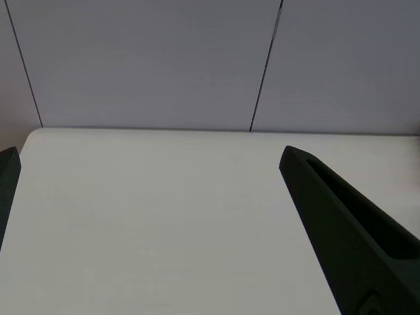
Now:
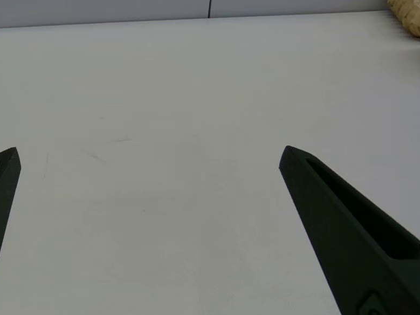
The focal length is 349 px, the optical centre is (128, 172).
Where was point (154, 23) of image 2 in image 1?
[201, 132]
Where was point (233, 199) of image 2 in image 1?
out of view
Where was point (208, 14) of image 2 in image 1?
[251, 127]
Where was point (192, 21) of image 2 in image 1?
[236, 133]
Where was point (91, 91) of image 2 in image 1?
[143, 231]
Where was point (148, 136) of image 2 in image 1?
[185, 298]
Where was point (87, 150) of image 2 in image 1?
[137, 308]
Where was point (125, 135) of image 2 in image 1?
[167, 294]
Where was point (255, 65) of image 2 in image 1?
[283, 212]
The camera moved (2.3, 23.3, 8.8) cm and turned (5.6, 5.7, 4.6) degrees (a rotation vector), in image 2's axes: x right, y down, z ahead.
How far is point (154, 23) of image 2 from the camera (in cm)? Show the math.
Same point in image 1: (201, 132)
Lens distortion: small
With the camera's turn undone = (201, 132) rotated by (-5.6, -5.7, -4.6) degrees = (163, 162)
Shift in y = 162 - 23 = 139 px
Pixels from centre = 162 - 172 = -10 px
Depth = (focal length · move down - pixels from centre · move ahead) / shift = (349 · 23.3 - (-10) · 8.8) / 139 = (8131.7 - (-88)) / 139 = 8219.7 / 139 = 59.1 cm
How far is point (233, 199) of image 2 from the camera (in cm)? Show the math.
Same point in image 1: out of view, so can't triangulate
Depth by eye ≈ 27.0 cm
